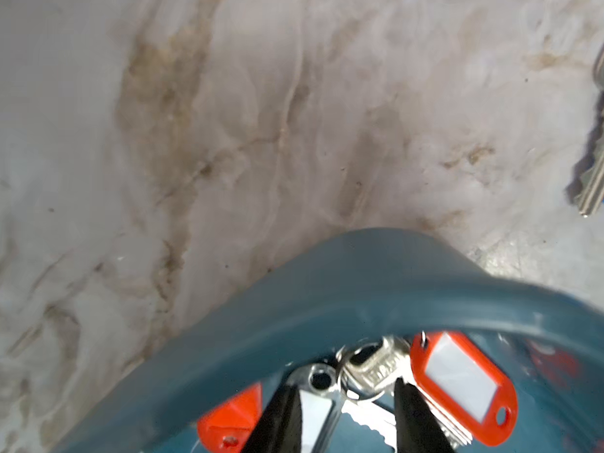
- Moving the white tag at 314,418 only sideways to close the gap with the red tag at 463,391, does it go right or left?
- Right.
- Which side of centre, right or left, is the only one the red tag at 463,391 is absent from?
- Left.
